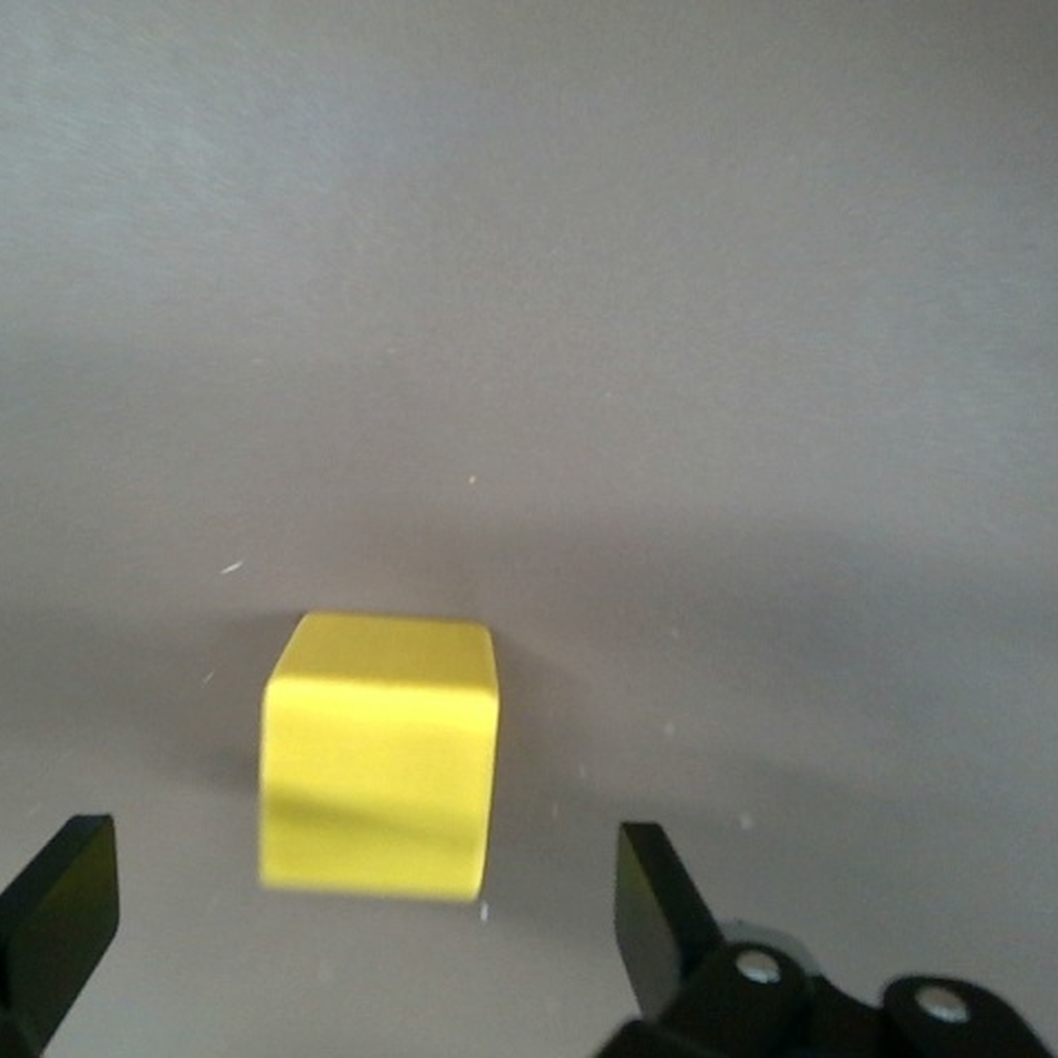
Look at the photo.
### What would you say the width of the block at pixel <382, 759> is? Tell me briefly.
Close to 50 mm.

